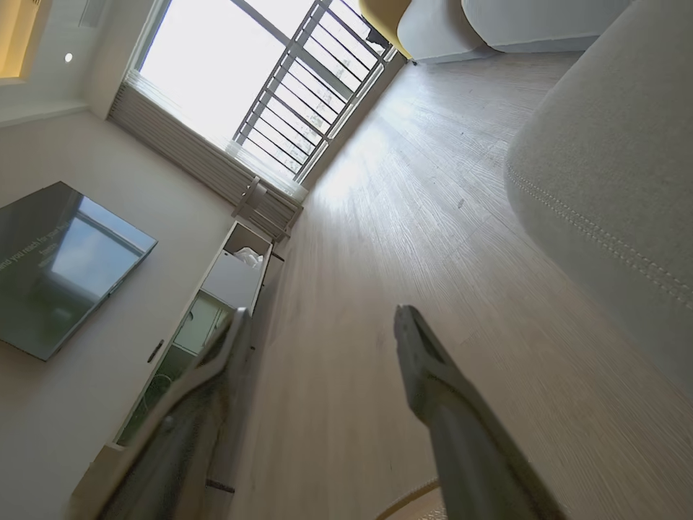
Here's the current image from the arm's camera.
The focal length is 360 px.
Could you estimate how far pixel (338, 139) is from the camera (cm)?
335.3 cm.
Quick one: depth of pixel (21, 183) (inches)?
81.9 in.
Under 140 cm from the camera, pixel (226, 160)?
No.
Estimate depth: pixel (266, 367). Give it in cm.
174.4 cm.
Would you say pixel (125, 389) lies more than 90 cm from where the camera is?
Yes.
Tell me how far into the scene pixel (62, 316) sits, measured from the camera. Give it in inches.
62.2 in.
